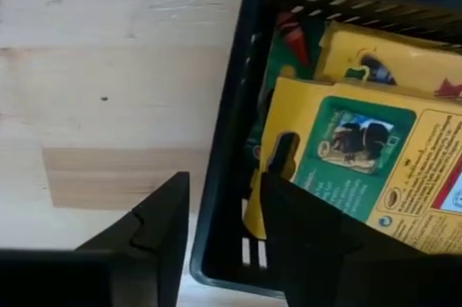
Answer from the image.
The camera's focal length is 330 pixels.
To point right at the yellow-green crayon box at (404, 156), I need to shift 6.4 centimetres right and 0.5 centimetres up.
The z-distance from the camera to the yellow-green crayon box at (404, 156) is 11.6 centimetres.
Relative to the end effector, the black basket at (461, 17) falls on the right.
